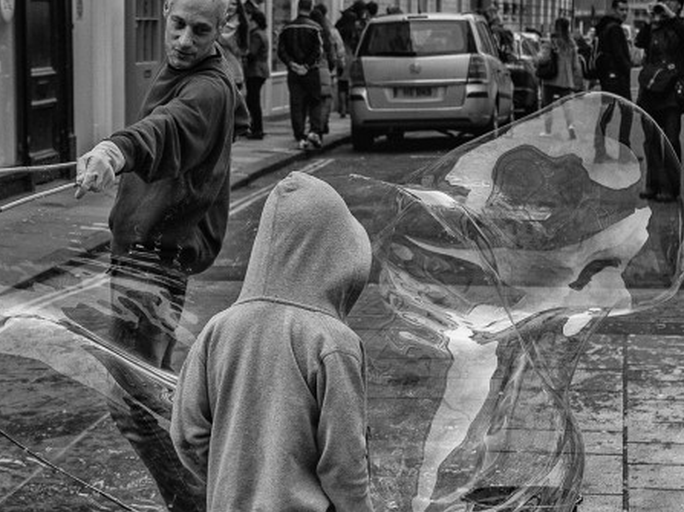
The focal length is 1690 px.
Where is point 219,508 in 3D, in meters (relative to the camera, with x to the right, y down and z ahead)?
(-0.26, 0.53, 3.51)

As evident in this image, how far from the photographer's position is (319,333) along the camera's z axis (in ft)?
11.5

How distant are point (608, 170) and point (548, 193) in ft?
1.06

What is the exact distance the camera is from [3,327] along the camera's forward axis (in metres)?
3.73

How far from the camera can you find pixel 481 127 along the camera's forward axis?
24.6 m

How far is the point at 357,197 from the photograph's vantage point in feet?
14.6

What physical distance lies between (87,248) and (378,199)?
79 cm

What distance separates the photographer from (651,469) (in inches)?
279

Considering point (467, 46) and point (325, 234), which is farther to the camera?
point (467, 46)

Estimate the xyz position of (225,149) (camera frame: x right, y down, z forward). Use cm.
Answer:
(-39, -36, 571)

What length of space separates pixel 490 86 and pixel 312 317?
2067 centimetres

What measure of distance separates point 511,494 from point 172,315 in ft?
3.40

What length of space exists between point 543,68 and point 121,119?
18.6 ft

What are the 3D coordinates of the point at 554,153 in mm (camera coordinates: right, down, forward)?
(786, -379, 6233)

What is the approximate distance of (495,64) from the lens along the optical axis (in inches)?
977

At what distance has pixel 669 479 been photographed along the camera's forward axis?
6.93 meters

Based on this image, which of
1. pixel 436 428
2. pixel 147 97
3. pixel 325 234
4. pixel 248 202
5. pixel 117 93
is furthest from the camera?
pixel 117 93

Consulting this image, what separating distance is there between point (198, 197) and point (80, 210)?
0.95 meters

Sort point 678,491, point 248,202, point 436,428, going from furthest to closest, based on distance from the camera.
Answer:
point 248,202 > point 678,491 > point 436,428

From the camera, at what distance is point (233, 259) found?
13.1 m

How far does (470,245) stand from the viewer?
16.8ft

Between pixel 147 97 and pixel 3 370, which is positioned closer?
pixel 3 370

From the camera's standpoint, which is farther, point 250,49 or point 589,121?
point 250,49
